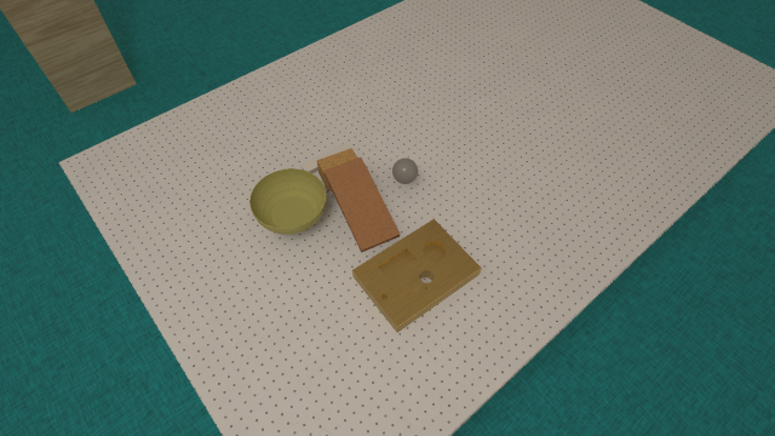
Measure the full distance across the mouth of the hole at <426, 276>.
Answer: 26 millimeters
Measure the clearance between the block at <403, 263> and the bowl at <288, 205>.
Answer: 124 millimeters
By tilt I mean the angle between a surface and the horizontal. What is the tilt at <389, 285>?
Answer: 0°
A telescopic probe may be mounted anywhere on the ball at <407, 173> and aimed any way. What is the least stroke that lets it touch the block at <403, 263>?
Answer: 109 millimeters
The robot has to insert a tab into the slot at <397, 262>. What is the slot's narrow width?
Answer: 31 millimeters
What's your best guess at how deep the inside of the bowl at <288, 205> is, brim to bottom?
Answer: 55 millimeters
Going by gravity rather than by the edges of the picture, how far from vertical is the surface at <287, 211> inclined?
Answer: 90°
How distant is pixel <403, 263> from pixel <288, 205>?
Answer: 282 millimeters
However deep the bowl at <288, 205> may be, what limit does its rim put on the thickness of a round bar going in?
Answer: 149 millimeters
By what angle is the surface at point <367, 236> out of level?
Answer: 14°
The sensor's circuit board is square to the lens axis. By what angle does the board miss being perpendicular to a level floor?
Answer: 55°
